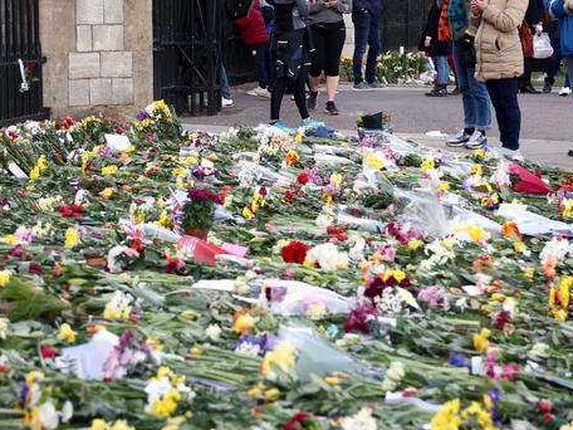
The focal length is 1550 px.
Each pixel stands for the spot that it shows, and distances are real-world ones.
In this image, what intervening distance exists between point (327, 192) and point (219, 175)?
3.15 ft

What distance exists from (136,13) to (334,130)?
229cm

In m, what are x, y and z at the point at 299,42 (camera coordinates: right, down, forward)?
(0.14, -1.78, 15.97)

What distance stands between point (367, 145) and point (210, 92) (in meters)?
4.93

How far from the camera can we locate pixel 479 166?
34.8 ft

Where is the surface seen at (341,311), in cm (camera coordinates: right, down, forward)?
(21, 37, 596)

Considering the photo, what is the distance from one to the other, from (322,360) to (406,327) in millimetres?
696

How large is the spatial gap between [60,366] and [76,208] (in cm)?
352

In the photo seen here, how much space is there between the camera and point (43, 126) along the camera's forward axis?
1152cm

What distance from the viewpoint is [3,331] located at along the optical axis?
17.2 feet

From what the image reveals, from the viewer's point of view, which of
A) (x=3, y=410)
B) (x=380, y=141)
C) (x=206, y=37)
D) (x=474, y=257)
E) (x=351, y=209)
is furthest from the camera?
(x=206, y=37)

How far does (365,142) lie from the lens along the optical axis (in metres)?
12.4

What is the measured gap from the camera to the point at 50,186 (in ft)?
31.3

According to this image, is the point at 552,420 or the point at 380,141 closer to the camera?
the point at 552,420

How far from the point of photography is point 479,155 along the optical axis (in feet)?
38.3

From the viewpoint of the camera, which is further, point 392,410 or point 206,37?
point 206,37

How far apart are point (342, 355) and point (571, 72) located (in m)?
8.48

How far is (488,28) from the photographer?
485 inches

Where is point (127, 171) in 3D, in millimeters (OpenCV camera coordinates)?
(-1044, -285, 10155)

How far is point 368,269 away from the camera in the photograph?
673 centimetres

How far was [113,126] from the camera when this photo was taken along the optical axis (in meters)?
12.4

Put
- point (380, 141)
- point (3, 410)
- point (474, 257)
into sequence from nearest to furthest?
1. point (3, 410)
2. point (474, 257)
3. point (380, 141)
